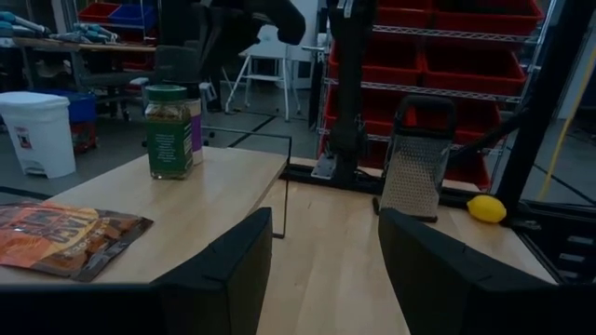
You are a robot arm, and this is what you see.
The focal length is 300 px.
What is the depth gap between the gripper fingertips and the green-lidded jar at pixel column 169, row 111, along the approach direction only? (Unit: centimetres)
=> roughly 26.3 cm
Does the green-lidded jar at pixel column 169, row 111 appear on the right-hand side relative to the gripper?
=> no
